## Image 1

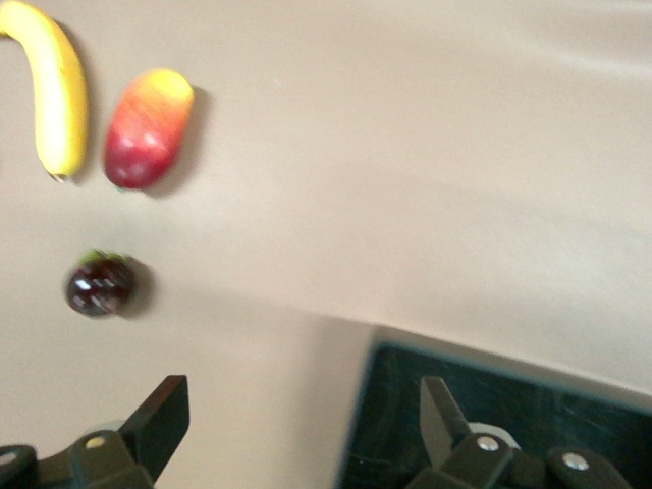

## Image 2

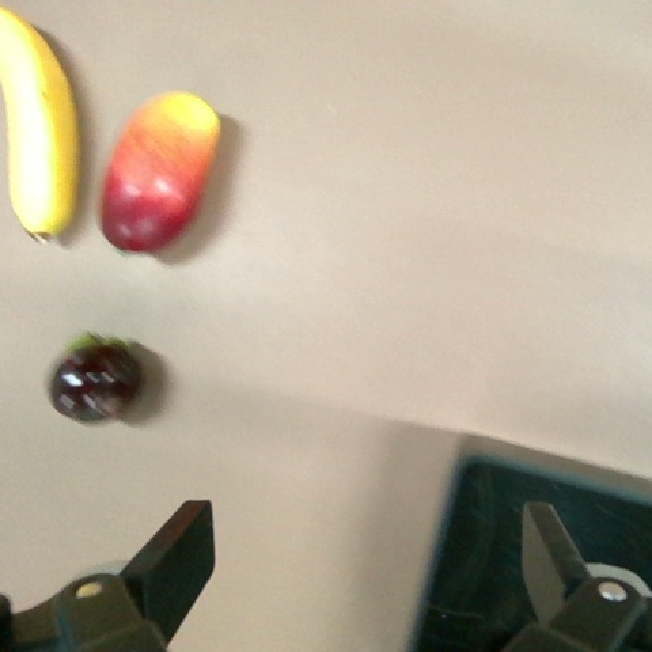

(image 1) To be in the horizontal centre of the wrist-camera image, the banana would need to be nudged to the right.
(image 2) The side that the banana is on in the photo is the left.
